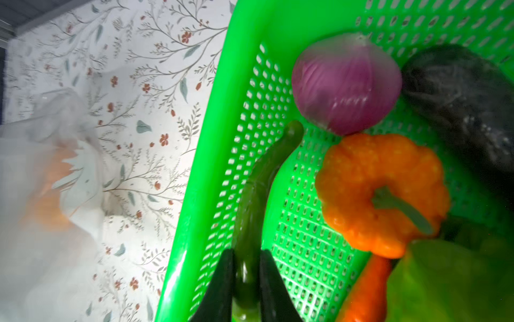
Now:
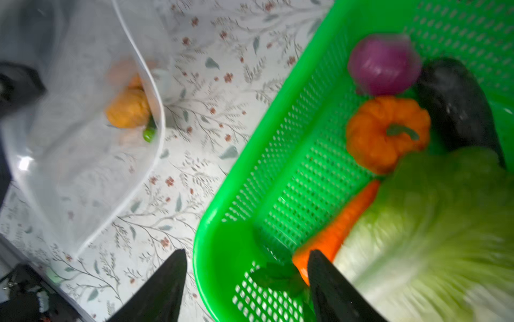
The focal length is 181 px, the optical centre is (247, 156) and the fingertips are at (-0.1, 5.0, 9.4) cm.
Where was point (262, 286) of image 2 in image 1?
out of view
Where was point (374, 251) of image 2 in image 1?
out of view
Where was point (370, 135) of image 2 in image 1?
[348, 212]
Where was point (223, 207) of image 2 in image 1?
out of view
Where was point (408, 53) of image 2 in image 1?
[372, 65]
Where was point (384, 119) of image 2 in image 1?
[365, 181]
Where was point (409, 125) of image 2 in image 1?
[407, 189]
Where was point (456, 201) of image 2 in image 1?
out of view
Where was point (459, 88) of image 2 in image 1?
[475, 94]
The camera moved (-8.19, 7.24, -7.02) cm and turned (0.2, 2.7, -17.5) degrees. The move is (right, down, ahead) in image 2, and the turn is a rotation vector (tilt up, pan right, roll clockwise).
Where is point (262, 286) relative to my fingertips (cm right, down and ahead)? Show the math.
Match in image 1: out of view, so can't triangulate
Depth ≈ 21.0 cm
Right of the camera ≈ 1.7 cm
Down from the camera ≈ 14.2 cm
From the fingertips = (right, down, depth) − fingertips = (1.7, 14.2, 21.0) − (-0.1, 5.0, 9.4) = (1.8, 9.2, 11.6) cm
If I closed now, would that point be between the fingertips? no
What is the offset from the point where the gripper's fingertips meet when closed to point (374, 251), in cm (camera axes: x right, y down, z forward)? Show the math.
Match in image 1: out of view, so can't triangulate
Depth ≈ 16.2 cm
Right of the camera ≈ 11.5 cm
Down from the camera ≈ 8.0 cm
From the fingertips = (right, down, depth) − fingertips = (11.5, 8.0, 16.2) − (-0.1, 5.0, 9.4) = (11.6, 3.0, 6.8) cm
If I closed now, would that point be between the fingertips? no
